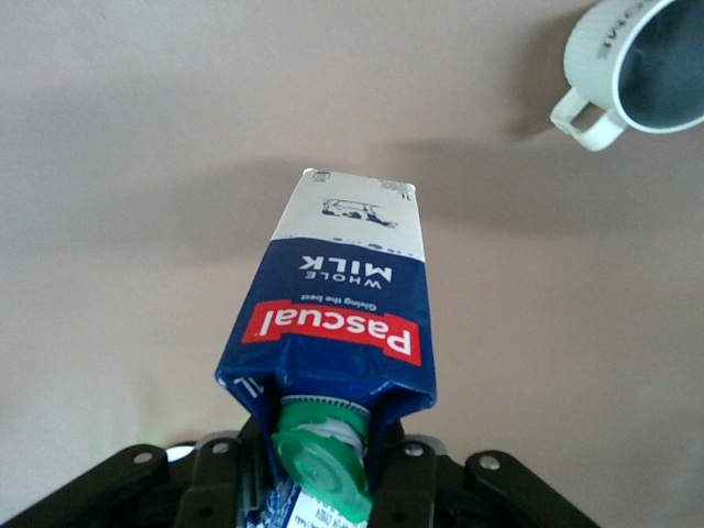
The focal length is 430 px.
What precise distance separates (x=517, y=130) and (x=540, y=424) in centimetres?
40.3

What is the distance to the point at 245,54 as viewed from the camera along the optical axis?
0.356 metres

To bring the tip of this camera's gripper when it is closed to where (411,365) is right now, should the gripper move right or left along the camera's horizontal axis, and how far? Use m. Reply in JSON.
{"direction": "right", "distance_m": 0.027}

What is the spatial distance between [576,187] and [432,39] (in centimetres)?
19.1

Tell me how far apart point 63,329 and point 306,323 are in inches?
21.21

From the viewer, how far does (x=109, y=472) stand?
103mm

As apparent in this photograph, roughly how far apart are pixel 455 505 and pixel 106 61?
42.6 cm

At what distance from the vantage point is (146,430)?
63.5 centimetres

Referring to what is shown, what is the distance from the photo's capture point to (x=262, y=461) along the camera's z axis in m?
0.132

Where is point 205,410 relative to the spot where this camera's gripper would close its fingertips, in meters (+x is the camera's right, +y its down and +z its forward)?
(-0.203, 0.140, 0.439)

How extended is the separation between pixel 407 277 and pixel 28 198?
0.462m

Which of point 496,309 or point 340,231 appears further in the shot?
point 496,309

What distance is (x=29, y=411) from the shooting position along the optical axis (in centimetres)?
62.9

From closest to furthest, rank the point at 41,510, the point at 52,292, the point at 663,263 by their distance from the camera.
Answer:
the point at 41,510
the point at 663,263
the point at 52,292

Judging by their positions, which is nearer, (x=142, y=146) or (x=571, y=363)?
(x=142, y=146)

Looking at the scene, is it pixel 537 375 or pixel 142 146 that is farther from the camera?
pixel 537 375

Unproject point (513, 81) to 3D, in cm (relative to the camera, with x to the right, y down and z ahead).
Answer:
(13.2, -15.6, 35.4)

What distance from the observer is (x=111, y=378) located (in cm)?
57.9

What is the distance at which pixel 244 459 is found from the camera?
11.7cm

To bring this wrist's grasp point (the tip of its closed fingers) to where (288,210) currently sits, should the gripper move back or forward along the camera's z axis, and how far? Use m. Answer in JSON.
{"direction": "forward", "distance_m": 0.029}

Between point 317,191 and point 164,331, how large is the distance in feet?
1.329

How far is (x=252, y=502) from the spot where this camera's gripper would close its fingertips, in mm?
45

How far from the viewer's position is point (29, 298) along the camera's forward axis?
51.3 cm

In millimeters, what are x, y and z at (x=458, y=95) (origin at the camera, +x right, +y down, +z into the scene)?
(88, -148, 362)

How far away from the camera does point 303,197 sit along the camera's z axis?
0.665 feet

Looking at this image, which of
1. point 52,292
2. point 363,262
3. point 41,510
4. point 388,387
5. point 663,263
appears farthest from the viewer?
point 52,292

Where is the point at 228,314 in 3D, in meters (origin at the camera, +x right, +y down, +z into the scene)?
(-0.151, 0.054, 0.506)
